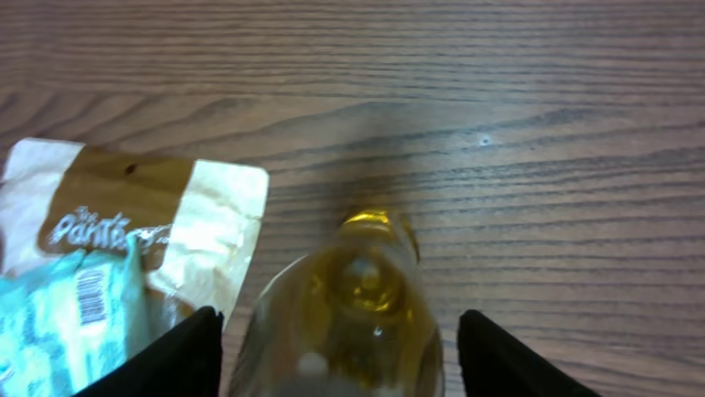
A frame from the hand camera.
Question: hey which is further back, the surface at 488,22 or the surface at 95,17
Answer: That's the surface at 95,17.

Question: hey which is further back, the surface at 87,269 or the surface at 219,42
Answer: That's the surface at 219,42.

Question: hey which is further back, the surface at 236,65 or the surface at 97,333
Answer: That's the surface at 236,65.

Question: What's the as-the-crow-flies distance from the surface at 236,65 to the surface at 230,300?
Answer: Somewhere around 133 mm.

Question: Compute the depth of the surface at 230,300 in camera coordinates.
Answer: The surface at 230,300 sits about 202 mm away.

